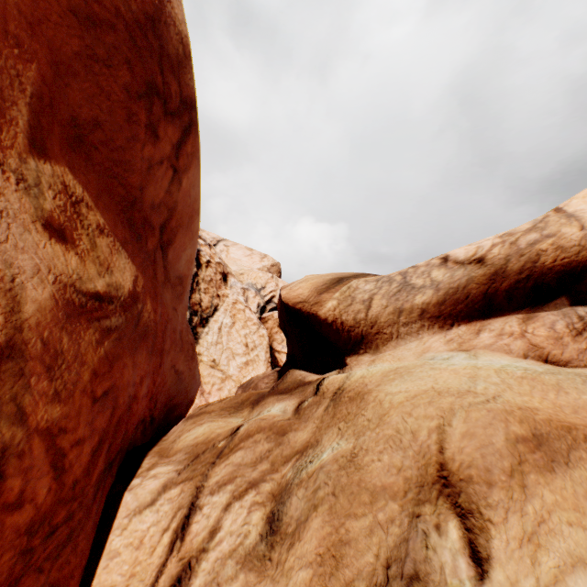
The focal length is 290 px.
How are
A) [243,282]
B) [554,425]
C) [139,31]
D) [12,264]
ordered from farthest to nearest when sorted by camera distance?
[243,282] > [139,31] > [554,425] > [12,264]

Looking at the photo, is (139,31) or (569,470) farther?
(139,31)

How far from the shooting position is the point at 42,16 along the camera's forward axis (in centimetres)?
289

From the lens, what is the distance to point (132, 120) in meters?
4.22

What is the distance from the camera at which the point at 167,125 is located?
502 centimetres

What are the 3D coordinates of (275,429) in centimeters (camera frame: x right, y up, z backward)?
(-26, -200, -430)

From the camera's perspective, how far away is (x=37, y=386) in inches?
103

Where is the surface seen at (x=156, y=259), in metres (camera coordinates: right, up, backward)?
(-2.52, 0.63, -5.40)

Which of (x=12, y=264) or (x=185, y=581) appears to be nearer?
(x=12, y=264)

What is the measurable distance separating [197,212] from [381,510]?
22.6 ft

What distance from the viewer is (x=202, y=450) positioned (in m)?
4.44

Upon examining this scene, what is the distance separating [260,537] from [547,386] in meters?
3.58

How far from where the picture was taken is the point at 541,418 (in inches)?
112

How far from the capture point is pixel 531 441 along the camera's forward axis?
265 centimetres

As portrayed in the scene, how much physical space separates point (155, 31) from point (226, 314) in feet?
95.3

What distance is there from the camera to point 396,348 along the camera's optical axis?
5.16m

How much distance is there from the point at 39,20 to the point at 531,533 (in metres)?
6.24

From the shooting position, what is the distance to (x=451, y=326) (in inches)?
195

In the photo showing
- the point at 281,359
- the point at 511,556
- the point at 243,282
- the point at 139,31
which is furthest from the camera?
the point at 243,282

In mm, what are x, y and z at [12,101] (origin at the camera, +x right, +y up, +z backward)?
(-2518, 1721, -2629)

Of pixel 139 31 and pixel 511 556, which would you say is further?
pixel 139 31

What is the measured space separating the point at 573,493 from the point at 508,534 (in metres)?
0.66

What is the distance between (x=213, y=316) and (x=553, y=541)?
30597mm
